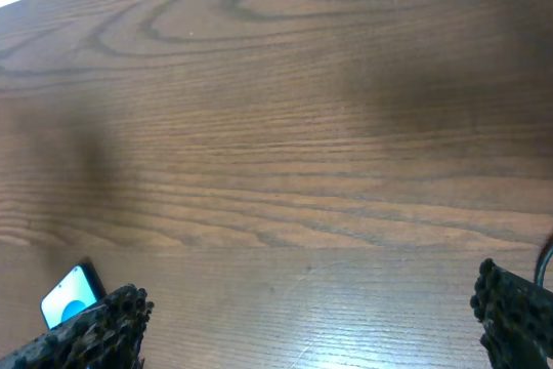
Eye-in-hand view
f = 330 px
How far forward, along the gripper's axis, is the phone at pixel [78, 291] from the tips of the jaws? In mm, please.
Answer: 190 mm
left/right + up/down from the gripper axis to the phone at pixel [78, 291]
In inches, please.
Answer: left: 9.0 in and down: 6.8 in
